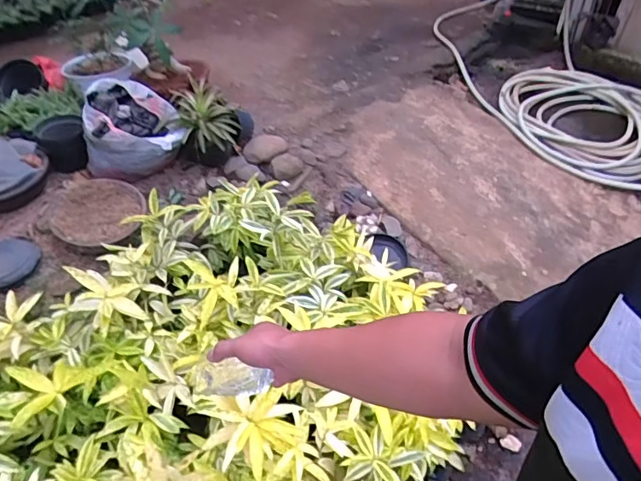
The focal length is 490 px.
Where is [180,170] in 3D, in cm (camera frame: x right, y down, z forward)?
(-51.9, -25.7, 180.1)

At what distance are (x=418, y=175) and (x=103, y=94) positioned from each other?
115.5 centimetres

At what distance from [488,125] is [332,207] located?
2.470 ft

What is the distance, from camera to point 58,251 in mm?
1511

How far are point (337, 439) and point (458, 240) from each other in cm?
86.6

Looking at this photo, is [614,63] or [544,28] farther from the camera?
[544,28]

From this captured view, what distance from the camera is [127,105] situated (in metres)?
1.658

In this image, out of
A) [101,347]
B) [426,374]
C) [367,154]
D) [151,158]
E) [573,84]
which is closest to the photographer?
[426,374]

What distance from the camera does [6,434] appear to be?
1006 millimetres

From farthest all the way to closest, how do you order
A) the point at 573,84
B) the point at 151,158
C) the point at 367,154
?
the point at 573,84 > the point at 367,154 > the point at 151,158

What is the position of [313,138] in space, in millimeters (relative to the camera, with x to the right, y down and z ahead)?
(-29, -413, 1973)

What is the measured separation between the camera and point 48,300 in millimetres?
1411

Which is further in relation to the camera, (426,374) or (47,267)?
(47,267)

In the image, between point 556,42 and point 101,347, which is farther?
point 556,42

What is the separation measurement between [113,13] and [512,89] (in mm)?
1663

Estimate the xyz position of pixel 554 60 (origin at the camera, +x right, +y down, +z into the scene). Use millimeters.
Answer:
(1080, -832, 2247)

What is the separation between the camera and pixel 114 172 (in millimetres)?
1697

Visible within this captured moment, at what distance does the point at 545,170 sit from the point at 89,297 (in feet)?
5.121

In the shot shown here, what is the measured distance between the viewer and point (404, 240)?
1638 millimetres

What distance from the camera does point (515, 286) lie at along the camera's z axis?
152.6 cm

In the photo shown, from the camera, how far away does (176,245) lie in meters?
1.428

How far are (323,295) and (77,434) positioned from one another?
0.659m

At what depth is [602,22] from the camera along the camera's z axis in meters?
2.064
